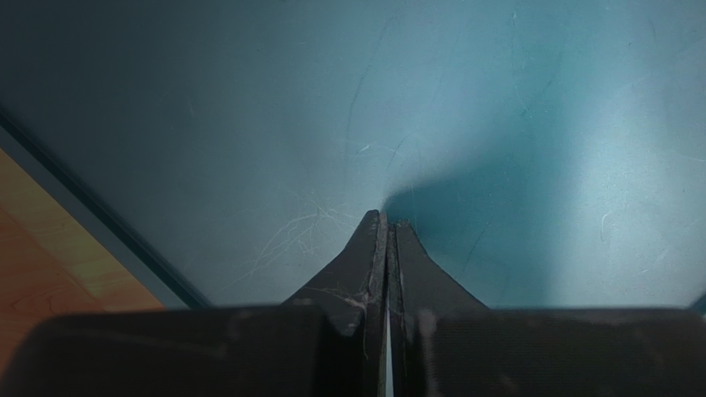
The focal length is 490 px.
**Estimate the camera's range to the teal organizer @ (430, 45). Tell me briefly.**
Relative to the camera, the teal organizer @ (430, 45) sits at a depth of 134 millimeters.

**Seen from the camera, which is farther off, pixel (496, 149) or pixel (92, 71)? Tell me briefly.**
Of pixel (496, 149) and pixel (92, 71), the more remote from the camera is pixel (92, 71).

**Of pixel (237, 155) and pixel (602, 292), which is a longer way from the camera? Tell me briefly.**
Looking at pixel (237, 155) and pixel (602, 292), the one further back is pixel (237, 155).

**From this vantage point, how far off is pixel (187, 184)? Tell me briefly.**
Pixel (187, 184) is at a depth of 175 millimeters.

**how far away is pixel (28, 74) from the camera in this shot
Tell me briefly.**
The camera is separated from pixel (28, 74) by 190 millimeters.

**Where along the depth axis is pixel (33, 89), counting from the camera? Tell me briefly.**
From where the picture was taken, pixel (33, 89) is about 190 millimeters away.

